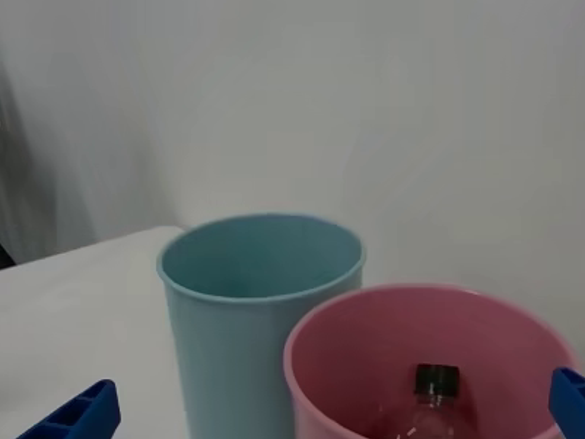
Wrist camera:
[request] Let me know whether the black cap exceeds 0.056 metres in width.
[reply] no
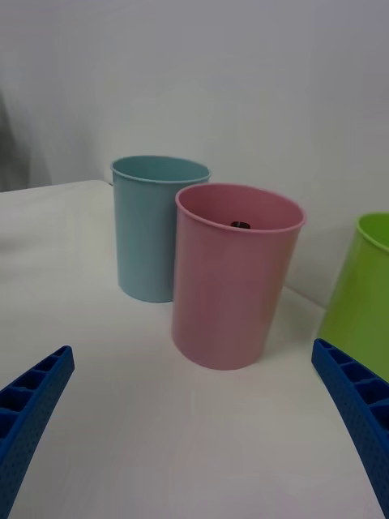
[request] Let me know whether the pink bin at pixel <226, 294> exceeds 0.1 metres in width.
[reply] yes
